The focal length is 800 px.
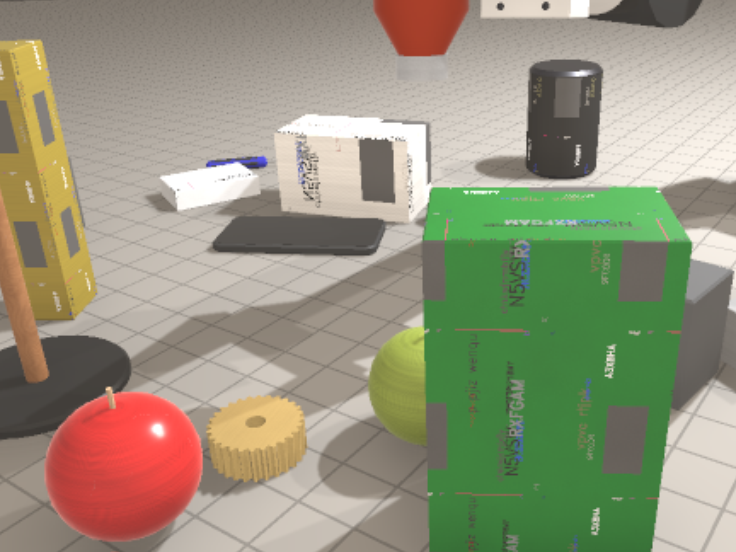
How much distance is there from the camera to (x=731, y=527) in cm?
36.1

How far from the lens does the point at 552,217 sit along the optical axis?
0.304 m

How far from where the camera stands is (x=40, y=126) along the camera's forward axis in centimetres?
54.4

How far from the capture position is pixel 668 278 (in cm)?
28.4

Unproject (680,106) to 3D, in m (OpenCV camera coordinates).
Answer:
(0.428, -0.232, 1.077)

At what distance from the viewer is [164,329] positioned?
56.9 cm

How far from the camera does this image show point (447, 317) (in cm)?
30.1

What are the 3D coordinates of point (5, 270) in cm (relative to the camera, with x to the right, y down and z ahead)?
(-20.5, -0.3, 46.7)

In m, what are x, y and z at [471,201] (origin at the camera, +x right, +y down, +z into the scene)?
(0.042, -0.030, 0.324)

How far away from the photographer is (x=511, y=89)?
3.990 feet

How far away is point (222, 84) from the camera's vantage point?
1.341 metres

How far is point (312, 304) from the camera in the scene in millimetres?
592
